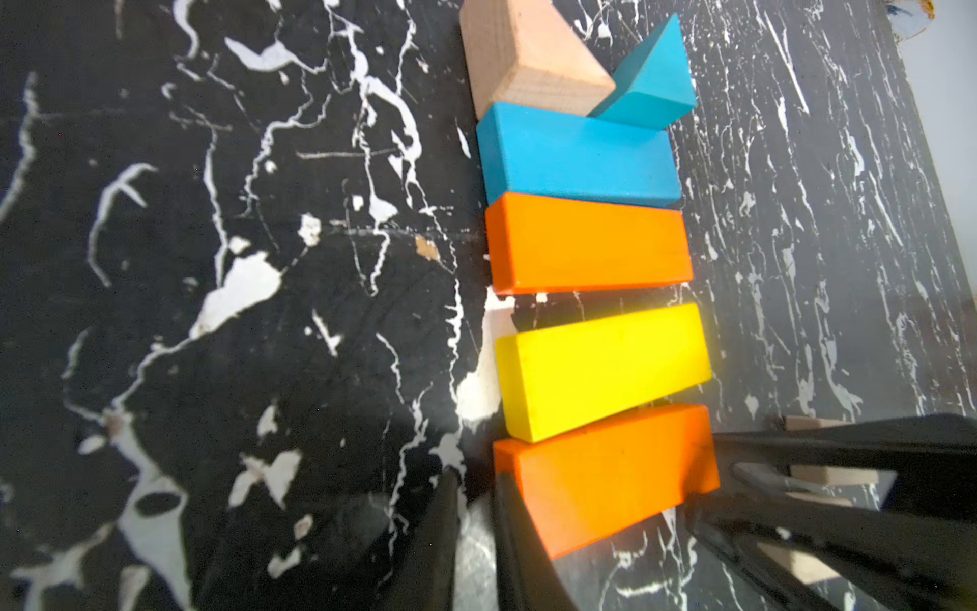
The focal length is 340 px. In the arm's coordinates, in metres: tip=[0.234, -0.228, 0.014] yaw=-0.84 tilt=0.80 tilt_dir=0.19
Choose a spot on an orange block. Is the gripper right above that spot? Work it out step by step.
Orange block: pixel (619, 469)
Going straight down, the gripper lands at: (467, 484)
Gap right in the picture: about 0.044 m
Gap up in the picture: about 0.002 m
Picture right, in the arm's axes = (cos(yaw), sin(yaw)) = (cos(-0.84), sin(-0.84)) = (0.667, -0.745)
Picture up, in the arm's axes = (-sin(yaw), cos(yaw)) = (0.745, 0.667)
Move = gap right * picture right + gap up * picture up = 0.044 * (0.667, -0.745) + 0.002 * (0.745, 0.667) = (0.031, -0.031) m
Goal = tip + move = (0.234, -0.228) + (0.031, -0.031) = (0.265, -0.259) m
Distance to move = sqrt(0.031^2 + (-0.031)^2) = 0.044 m
Lined up (within 0.02 m)? 0.044 >= 0.02, so no
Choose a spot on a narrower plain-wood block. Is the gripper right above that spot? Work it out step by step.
Narrower plain-wood block: pixel (534, 66)
Going straight down, the gripper lands at: (467, 484)
Gap right in the picture: about 0.007 m
Gap up in the picture: about 0.113 m
Picture right, in the arm's axes = (cos(yaw), sin(yaw)) = (cos(-0.84), sin(-0.84)) = (0.667, -0.745)
Picture up, in the arm's axes = (-sin(yaw), cos(yaw)) = (0.745, 0.667)
Move = gap right * picture right + gap up * picture up = 0.007 * (0.667, -0.745) + 0.113 * (0.745, 0.667) = (0.089, 0.070) m
Goal = tip + move = (0.234, -0.228) + (0.089, 0.070) = (0.323, -0.158) m
Distance to move = sqrt(0.089^2 + 0.070^2) = 0.113 m
Lined up (within 0.02 m)? 0.113 >= 0.02, so no
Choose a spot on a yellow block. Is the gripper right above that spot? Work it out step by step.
Yellow block: pixel (578, 372)
Going straight down, the gripper lands at: (467, 484)
Gap right in the picture: about 0.028 m
Gap up in the picture: about 0.030 m
Picture right, in the arm's axes = (cos(yaw), sin(yaw)) = (cos(-0.84), sin(-0.84)) = (0.667, -0.745)
Picture up, in the arm's axes = (-sin(yaw), cos(yaw)) = (0.745, 0.667)
Move = gap right * picture right + gap up * picture up = 0.028 * (0.667, -0.745) + 0.030 * (0.745, 0.667) = (0.041, -0.001) m
Goal = tip + move = (0.234, -0.228) + (0.041, -0.001) = (0.275, -0.229) m
Distance to move = sqrt(0.041^2 + (-0.001)^2) = 0.041 m
Lined up (within 0.02 m)? 0.041 >= 0.02, so no
